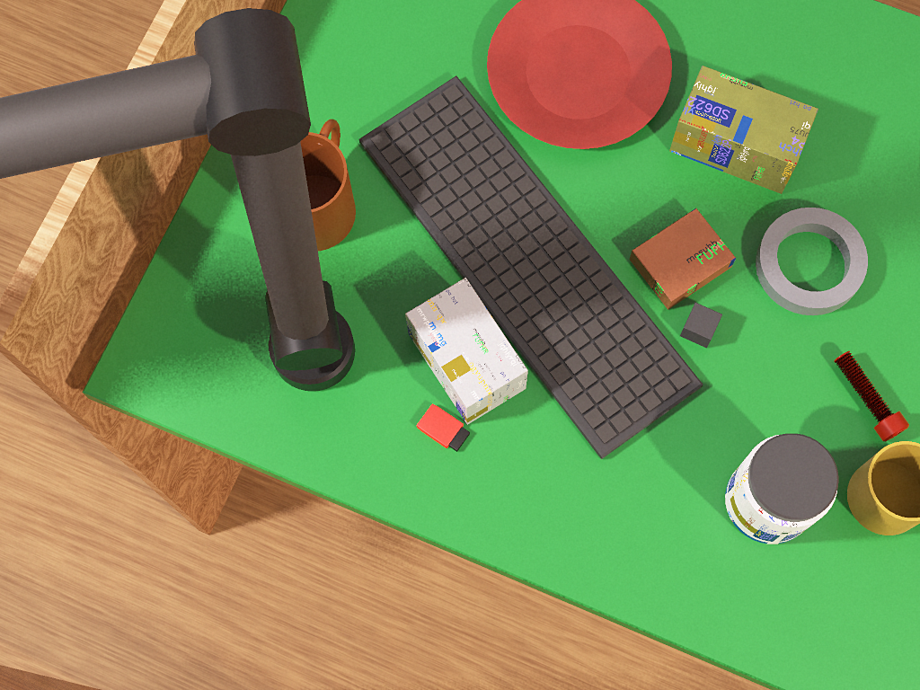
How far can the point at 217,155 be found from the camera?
155.9 centimetres

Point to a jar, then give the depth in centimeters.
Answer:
[782, 488], 131.8 centimeters

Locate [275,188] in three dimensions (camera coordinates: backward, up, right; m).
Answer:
(-1.028, 0.113, -0.133)

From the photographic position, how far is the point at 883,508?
1.356 m

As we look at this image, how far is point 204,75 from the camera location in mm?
906

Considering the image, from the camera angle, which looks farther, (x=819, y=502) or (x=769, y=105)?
(x=769, y=105)

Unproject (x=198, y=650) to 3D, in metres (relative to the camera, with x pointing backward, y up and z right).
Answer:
(-2.314, -0.493, -0.423)

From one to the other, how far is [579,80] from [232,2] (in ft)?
1.270

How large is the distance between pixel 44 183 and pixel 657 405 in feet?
4.894

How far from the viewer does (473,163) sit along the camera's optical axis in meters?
1.534

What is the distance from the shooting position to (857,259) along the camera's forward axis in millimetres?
1490

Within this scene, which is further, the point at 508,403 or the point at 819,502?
the point at 508,403

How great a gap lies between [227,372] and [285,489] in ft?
3.045

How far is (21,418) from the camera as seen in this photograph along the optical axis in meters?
2.431

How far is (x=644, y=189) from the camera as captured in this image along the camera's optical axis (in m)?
1.542

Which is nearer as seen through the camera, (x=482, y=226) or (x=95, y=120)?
(x=95, y=120)

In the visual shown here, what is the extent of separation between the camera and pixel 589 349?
1.472m

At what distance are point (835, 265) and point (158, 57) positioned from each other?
731mm

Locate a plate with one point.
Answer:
[579, 69]
